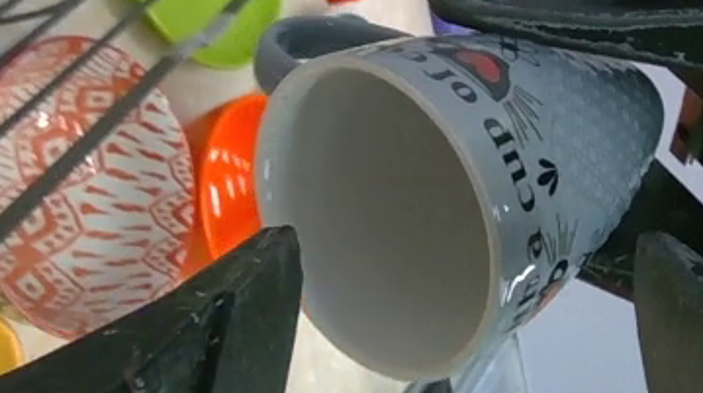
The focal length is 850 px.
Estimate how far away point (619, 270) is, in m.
0.227
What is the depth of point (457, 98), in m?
0.155
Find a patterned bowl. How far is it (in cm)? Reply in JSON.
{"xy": [91, 259], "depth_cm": 36.4}
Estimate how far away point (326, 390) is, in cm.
57.1
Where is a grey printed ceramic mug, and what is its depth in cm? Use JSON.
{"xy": [443, 235], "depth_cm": 17.4}
